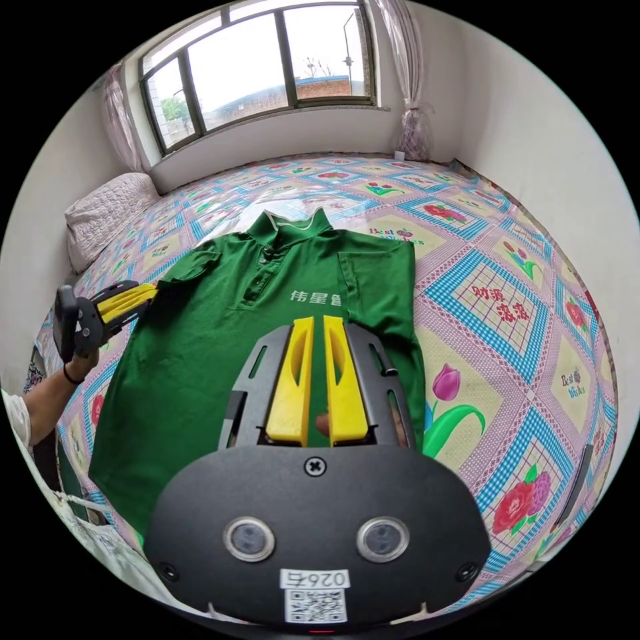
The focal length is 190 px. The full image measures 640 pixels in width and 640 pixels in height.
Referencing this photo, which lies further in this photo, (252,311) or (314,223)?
(314,223)

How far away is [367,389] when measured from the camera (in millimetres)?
74

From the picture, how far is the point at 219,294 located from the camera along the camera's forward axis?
34.9cm

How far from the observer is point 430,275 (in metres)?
0.331

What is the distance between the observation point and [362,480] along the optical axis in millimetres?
41

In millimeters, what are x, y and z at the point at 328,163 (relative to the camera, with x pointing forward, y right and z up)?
(945, 44, 1043)

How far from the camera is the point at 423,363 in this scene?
0.751 ft

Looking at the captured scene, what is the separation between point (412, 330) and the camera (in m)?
0.249

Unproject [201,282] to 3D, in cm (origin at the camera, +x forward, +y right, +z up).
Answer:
(37.8, -27.8, 9.9)

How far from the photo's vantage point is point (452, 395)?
0.668ft

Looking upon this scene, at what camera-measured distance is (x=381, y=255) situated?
365 millimetres

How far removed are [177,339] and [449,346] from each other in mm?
472

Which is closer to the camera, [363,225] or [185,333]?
[185,333]

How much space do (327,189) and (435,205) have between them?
0.420 metres

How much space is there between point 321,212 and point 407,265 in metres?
0.261

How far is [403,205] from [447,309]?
44.5 cm

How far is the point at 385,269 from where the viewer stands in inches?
13.58

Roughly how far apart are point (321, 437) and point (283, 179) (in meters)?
1.082

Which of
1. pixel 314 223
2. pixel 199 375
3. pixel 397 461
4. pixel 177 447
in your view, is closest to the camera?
pixel 397 461

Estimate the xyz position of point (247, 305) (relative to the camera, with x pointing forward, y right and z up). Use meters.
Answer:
(0.325, -0.134, 0.037)

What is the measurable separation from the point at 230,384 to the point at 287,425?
0.739 ft

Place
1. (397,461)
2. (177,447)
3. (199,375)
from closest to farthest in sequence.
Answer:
1. (397,461)
2. (177,447)
3. (199,375)
